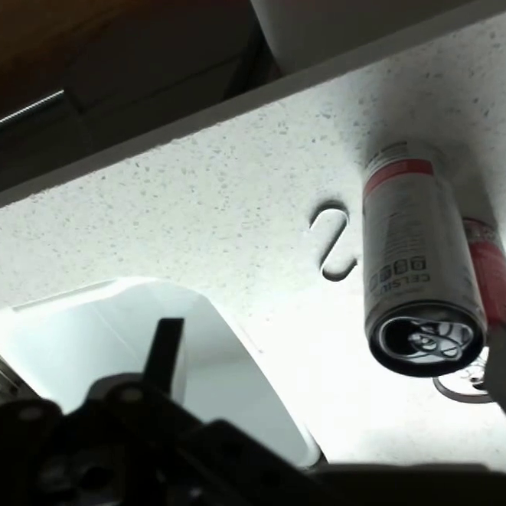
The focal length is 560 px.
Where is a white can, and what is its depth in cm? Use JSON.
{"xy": [426, 316], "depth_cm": 26.3}
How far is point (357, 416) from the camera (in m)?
0.58
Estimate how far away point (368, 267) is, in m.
0.30
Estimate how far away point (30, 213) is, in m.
0.47
